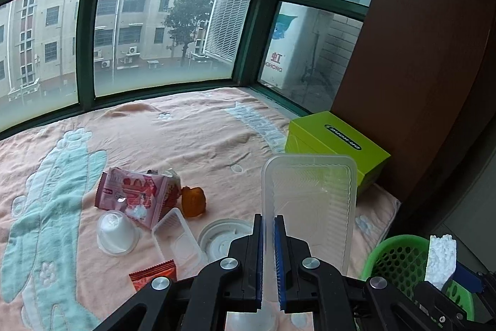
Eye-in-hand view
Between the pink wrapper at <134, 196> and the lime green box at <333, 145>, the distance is 37.4 centimetres.
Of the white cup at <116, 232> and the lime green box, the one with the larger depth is the lime green box.
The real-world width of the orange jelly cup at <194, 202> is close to 3.9 centimetres.
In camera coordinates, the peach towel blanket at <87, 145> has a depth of 37.4 centimetres.
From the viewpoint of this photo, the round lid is 30.4 centimetres away.
